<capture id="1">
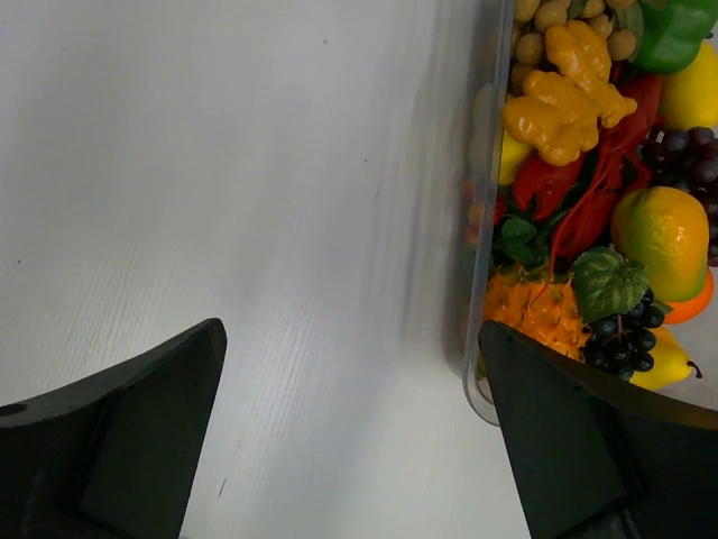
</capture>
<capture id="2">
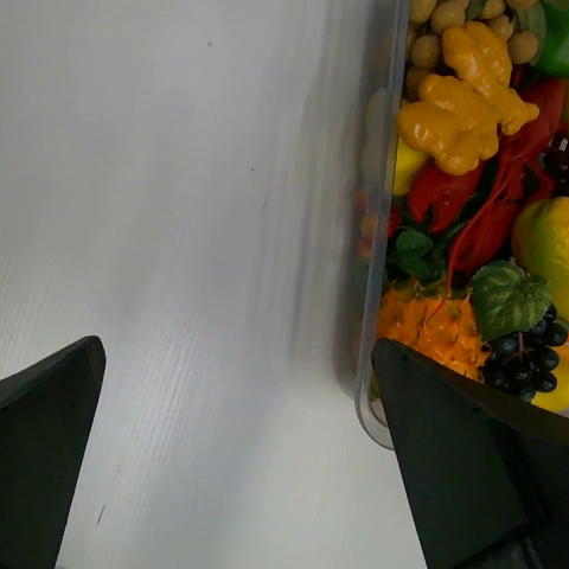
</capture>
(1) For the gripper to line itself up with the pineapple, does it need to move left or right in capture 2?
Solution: right
